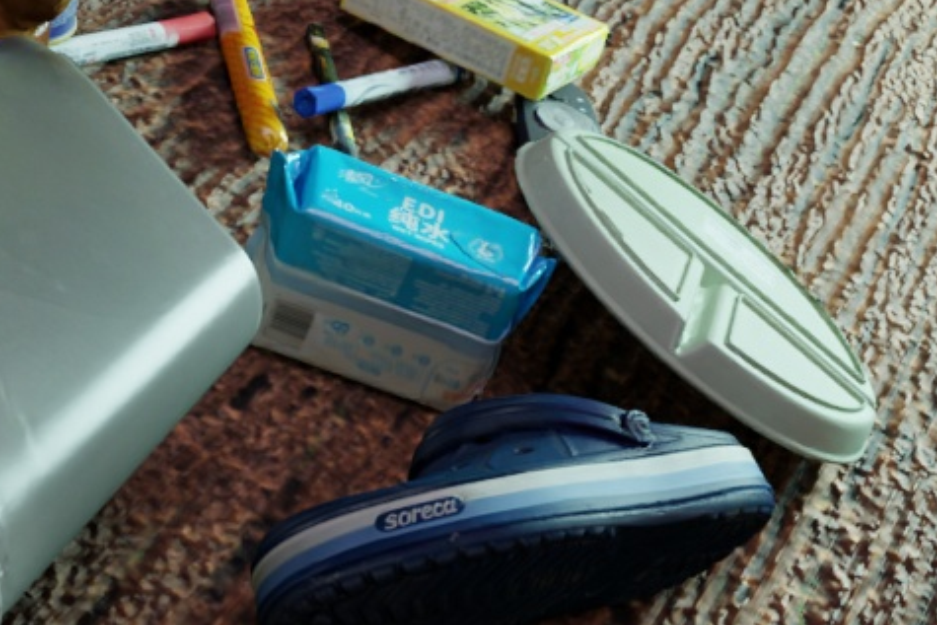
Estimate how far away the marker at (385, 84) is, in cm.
101.9
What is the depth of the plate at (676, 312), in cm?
91.3
